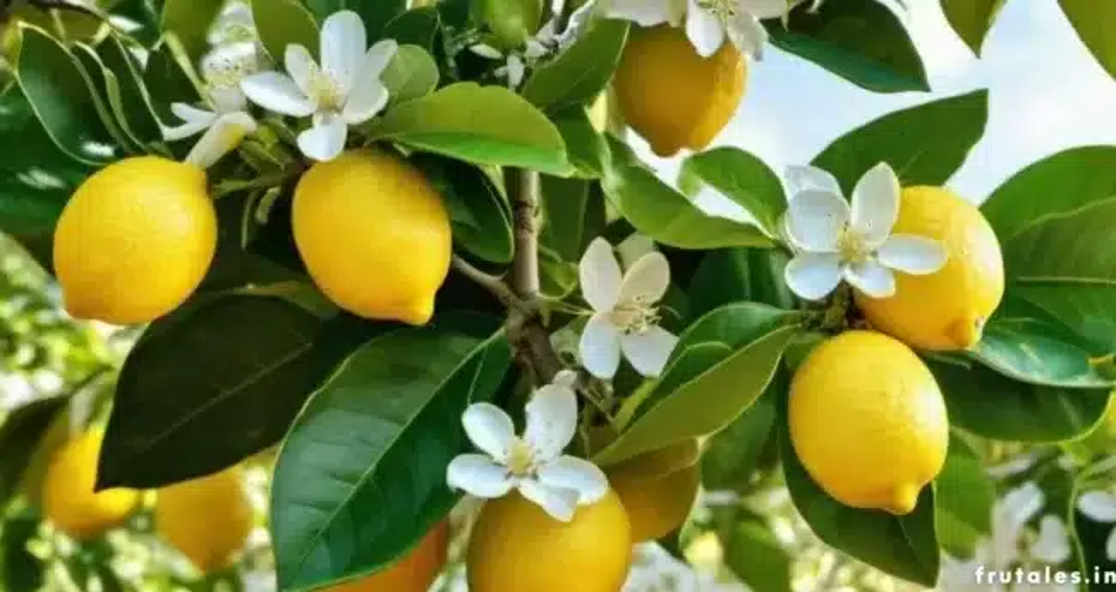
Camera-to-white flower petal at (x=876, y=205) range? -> 92.9 cm
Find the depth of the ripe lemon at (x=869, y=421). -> 88.2 cm
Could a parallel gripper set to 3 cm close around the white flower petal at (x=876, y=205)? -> Yes
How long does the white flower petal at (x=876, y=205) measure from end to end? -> 3.3 cm
